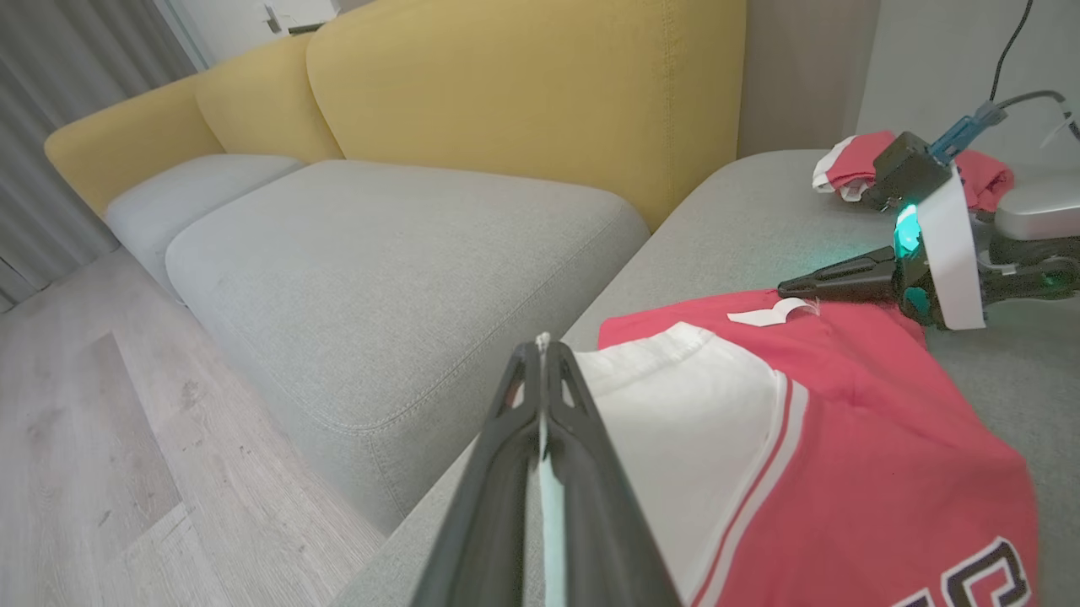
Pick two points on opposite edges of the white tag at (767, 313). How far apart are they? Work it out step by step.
Physical size ≈ 5.7 cm
Opposite edges: (737, 321), (814, 303)
Size in pixels = √((814 − 737)² + (321 − 303)²) = 79 px
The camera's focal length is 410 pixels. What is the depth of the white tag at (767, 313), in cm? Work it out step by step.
Depth = focal length × physical size / size in pixels = 410 × 5.7 / 79 = 29.6 cm
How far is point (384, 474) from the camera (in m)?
0.413
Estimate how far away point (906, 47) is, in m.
0.772
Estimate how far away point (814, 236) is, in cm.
39.5
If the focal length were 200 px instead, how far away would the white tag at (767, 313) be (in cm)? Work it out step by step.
Depth = focal length × physical size / size in pixels = 200 × 5.7 / 79 = 14.4 cm
